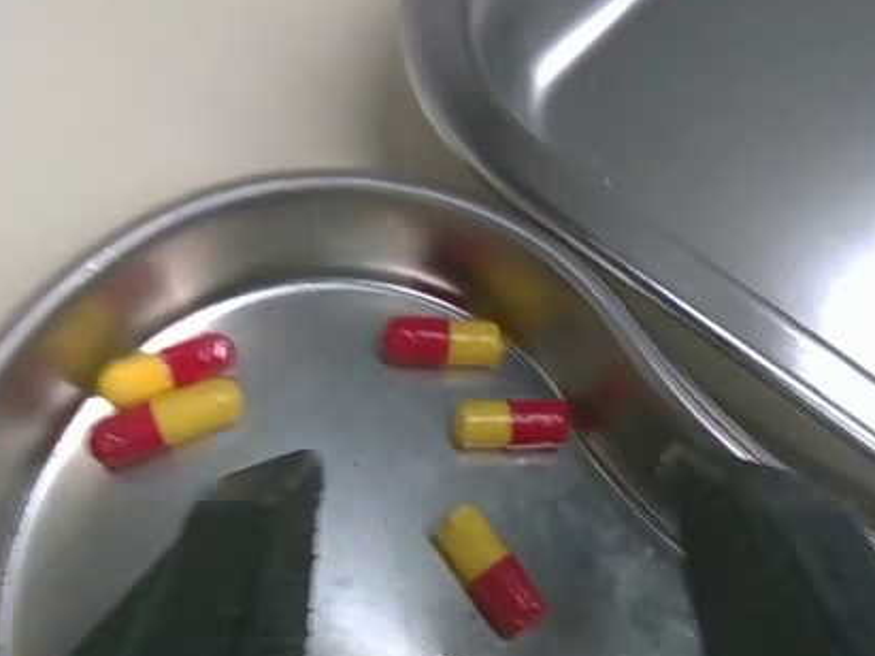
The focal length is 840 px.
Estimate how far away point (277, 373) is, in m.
0.134
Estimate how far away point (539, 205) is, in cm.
12.6
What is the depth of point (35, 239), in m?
0.135
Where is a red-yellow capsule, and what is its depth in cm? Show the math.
Location: (135, 435)
Opposite edges: (91, 453), (238, 391)
Size in the image = sqrt((238 - 91)^2 + (453 - 391)^2) = 160 px
Actual size: about 2.3 cm
Distance = focal length * actual size / size in the image = 840 * 2.3 / 160 = 12.1 cm
